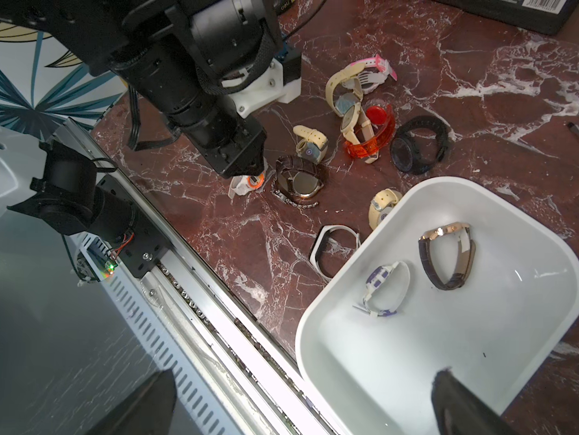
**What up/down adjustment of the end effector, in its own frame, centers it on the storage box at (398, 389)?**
7.0 in down

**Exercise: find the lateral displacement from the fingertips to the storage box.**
4.1 in right

